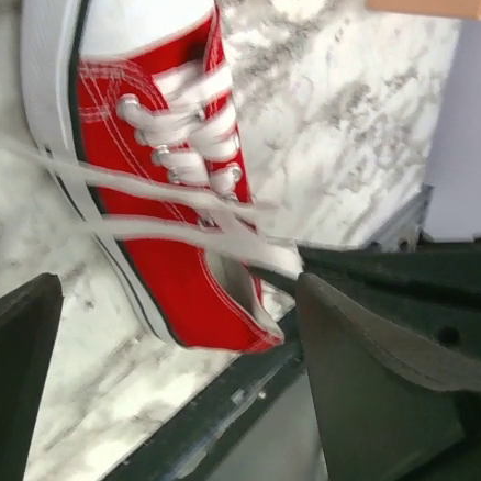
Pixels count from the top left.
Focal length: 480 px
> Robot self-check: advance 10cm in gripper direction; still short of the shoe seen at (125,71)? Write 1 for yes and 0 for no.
0
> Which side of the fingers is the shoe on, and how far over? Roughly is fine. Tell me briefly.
Best guess: 2cm to the left.
